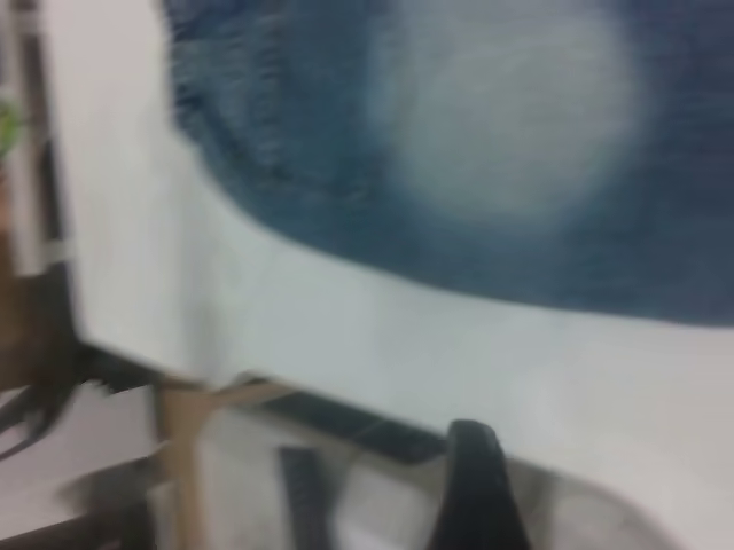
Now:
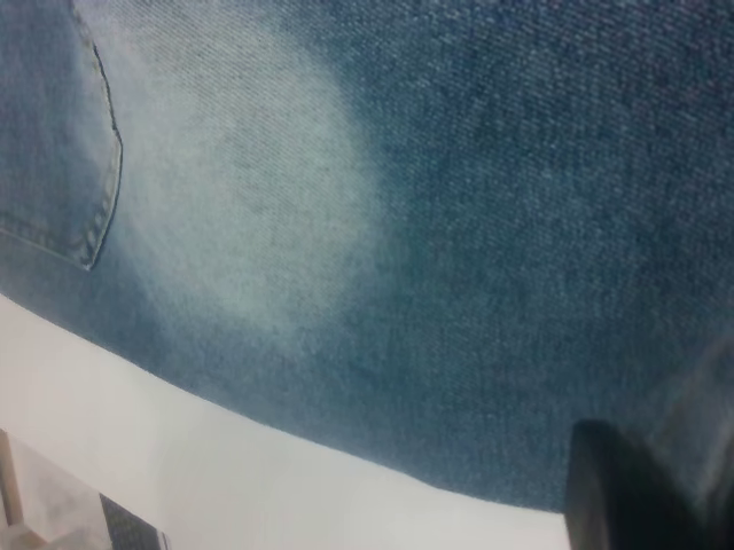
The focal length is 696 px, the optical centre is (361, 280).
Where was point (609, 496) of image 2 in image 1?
on the gripper
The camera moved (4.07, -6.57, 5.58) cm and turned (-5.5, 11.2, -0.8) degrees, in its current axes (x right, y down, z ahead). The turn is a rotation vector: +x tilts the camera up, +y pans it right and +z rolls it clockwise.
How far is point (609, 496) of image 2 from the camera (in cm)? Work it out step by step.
Same point in image 1: it moves with the camera, so can't triangulate
Estimated depth ≈ 9.9 cm
